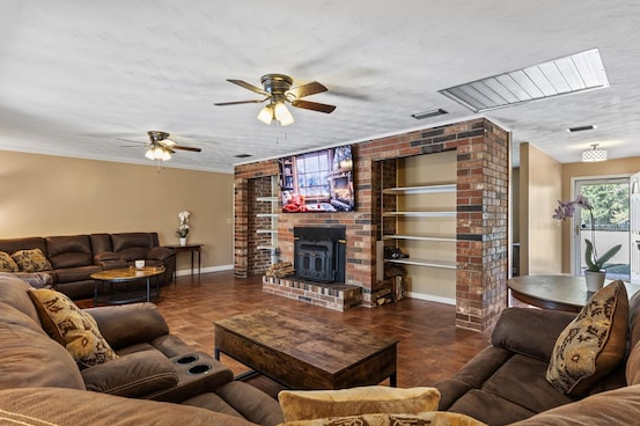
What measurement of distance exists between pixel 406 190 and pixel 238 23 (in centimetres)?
319

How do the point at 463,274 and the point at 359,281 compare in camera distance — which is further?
the point at 359,281

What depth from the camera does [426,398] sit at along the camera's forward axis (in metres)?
0.77

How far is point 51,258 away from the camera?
5219 millimetres

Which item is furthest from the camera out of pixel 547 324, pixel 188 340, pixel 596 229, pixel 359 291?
pixel 596 229

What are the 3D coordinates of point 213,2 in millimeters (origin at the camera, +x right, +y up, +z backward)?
(-535, 1067, -1707)

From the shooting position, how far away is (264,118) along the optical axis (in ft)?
8.75

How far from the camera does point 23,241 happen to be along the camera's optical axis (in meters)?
5.11

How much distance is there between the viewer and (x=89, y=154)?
587 cm

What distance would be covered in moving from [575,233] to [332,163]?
5.02 metres

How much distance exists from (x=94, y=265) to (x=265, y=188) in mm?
3369

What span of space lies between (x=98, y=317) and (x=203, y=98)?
6.62 feet

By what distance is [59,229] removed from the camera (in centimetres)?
579

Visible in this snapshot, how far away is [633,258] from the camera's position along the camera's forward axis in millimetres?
4786

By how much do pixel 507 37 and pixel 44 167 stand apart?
6807mm

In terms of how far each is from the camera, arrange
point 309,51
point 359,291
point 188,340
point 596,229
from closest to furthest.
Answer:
point 309,51
point 188,340
point 359,291
point 596,229

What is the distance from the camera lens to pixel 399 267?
15.9ft

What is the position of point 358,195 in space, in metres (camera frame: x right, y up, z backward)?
(0.56, 0.25, -4.60)

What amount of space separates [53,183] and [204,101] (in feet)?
14.1

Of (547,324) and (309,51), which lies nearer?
(547,324)

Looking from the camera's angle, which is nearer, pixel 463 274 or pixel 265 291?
pixel 463 274

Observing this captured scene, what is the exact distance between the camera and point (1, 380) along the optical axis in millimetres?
765

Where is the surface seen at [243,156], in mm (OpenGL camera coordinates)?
(-1393, 1031, -6102)
